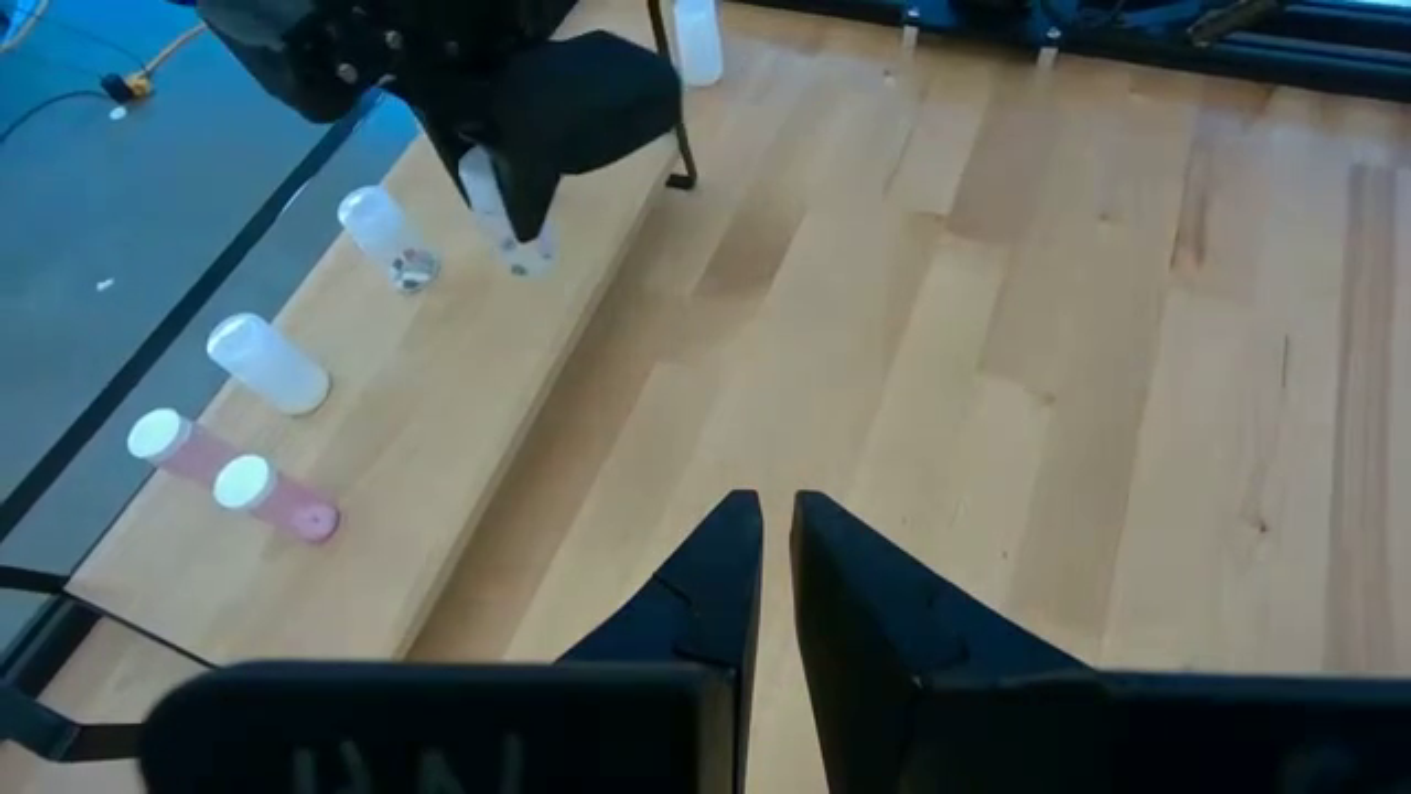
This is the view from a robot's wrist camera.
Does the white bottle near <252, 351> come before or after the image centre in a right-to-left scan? after
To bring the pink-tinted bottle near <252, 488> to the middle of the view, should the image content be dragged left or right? right
